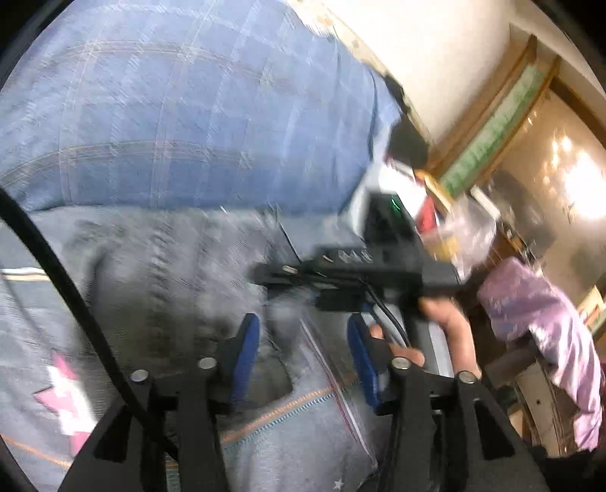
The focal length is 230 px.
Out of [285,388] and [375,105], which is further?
[375,105]

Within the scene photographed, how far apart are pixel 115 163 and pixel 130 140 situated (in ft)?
0.135

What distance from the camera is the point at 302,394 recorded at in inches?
8.75

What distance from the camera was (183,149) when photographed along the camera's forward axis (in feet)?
1.016

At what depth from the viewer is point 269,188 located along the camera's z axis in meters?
0.475

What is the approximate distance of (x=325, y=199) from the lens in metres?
0.609

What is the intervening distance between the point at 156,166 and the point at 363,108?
52.2cm

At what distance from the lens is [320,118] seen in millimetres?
458

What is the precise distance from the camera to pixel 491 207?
0.872m

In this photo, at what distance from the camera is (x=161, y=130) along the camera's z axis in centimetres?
26.5

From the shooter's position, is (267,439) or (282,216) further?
(282,216)

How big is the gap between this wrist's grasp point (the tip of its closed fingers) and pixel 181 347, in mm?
124

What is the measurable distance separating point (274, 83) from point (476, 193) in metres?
1.137

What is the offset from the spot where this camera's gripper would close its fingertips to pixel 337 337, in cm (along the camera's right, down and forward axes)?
(4.8, 7.5, 17.5)

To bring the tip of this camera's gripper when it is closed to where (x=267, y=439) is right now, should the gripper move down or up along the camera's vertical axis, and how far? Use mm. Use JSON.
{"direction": "down", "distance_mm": 136}

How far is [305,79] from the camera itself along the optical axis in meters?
0.379

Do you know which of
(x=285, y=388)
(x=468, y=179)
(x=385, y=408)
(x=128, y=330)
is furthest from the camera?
(x=468, y=179)

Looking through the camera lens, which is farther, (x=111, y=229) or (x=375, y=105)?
(x=375, y=105)

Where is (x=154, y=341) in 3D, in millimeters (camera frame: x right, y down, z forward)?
(-130, 74, 165)

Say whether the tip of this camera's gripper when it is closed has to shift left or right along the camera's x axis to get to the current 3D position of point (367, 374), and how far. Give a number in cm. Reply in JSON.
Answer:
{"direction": "right", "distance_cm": 2.5}

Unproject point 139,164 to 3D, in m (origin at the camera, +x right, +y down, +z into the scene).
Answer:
(-0.248, -0.142, 0.269)

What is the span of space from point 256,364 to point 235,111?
1.264 feet

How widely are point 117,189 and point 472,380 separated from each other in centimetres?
42.7

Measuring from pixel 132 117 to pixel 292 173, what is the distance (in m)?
0.352

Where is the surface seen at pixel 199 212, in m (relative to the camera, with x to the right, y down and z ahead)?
(-0.169, -0.074, 0.348)

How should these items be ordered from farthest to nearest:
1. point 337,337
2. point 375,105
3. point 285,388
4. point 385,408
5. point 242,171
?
point 375,105 → point 242,171 → point 337,337 → point 285,388 → point 385,408

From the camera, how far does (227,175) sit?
1.290 feet
